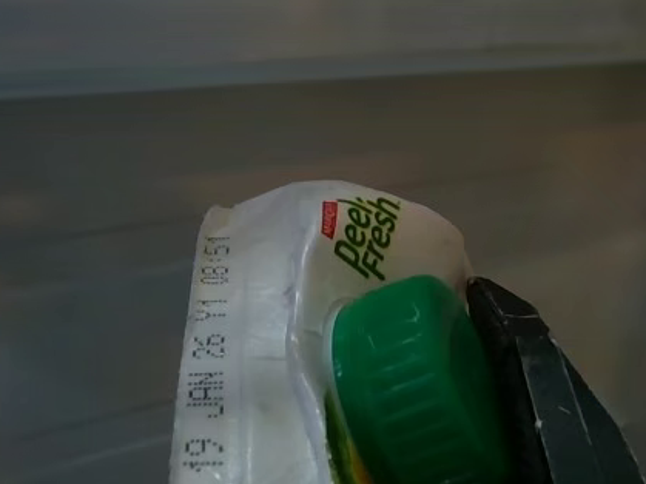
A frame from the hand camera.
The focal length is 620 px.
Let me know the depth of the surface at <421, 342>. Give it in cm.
6.9
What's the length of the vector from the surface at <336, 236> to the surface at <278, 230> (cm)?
0.9
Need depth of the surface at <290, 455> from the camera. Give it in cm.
6.6
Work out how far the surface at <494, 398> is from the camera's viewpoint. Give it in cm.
7.5
